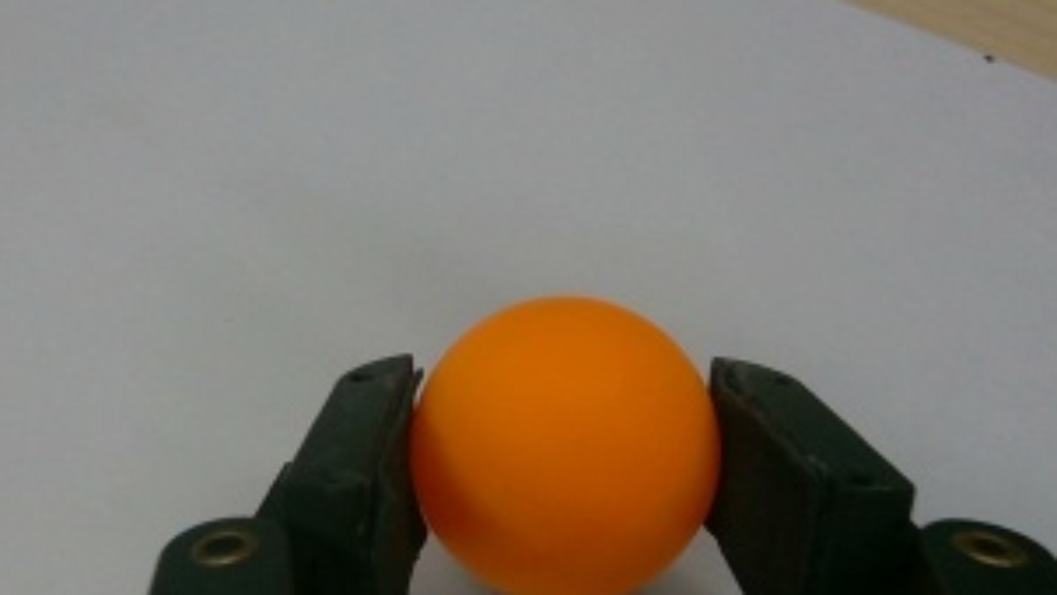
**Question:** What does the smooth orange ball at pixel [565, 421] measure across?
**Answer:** 3.3 cm.

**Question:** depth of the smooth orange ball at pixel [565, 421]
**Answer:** 7.6 cm.

